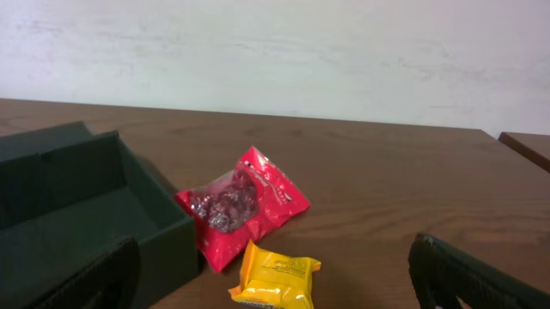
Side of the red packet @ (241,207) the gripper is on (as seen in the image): right
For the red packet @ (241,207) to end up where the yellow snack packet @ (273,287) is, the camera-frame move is 3 cm right, 6 cm down and 7 cm back.
